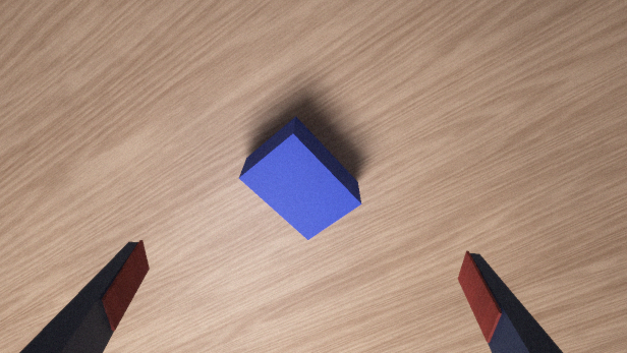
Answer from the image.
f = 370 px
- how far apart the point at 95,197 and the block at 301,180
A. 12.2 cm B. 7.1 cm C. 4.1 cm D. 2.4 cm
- A.
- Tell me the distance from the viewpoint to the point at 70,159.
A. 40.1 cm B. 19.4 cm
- B.
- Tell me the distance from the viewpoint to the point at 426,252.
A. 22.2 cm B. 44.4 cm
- A.
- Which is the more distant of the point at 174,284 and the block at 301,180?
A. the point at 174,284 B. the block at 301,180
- A.
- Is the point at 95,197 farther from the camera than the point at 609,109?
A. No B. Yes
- B.
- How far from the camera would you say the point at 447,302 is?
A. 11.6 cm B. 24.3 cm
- B.
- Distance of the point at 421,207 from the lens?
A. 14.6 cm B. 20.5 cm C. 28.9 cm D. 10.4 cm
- B.
